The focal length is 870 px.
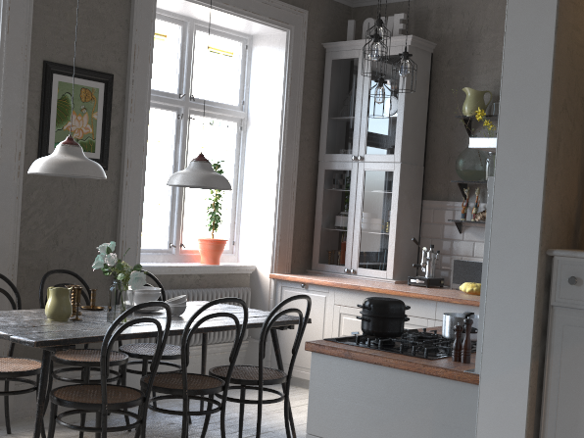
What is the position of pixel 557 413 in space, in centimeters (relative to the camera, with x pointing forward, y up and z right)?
(272, -61, 83)

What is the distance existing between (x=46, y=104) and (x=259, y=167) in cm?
218

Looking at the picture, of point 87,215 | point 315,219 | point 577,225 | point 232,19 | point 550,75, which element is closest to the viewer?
point 550,75

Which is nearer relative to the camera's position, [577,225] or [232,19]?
[577,225]

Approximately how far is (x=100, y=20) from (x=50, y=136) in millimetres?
838

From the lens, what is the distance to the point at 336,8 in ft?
24.1

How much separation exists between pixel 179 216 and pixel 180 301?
6.17 feet

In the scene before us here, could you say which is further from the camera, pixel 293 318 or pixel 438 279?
pixel 438 279

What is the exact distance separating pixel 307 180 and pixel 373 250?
2.78 feet

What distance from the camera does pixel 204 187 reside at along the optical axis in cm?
478

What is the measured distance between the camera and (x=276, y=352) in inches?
202

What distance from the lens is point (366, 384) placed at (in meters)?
3.19

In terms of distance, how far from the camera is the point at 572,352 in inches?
106

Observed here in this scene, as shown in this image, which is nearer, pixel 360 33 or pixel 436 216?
pixel 436 216

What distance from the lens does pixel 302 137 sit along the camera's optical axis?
709 cm

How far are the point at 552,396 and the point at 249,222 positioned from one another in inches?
177

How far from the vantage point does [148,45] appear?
577 cm

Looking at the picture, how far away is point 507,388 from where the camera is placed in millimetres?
2781

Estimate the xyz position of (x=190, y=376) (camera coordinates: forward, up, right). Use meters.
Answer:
(4.61, -0.84, -0.54)

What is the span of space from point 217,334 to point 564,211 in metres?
4.14

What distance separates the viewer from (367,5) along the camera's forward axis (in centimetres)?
740

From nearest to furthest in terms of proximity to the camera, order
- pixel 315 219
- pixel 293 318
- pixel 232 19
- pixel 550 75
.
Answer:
pixel 550 75 → pixel 293 318 → pixel 232 19 → pixel 315 219

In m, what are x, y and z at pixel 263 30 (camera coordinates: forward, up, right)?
(6.88, 1.49, -0.23)
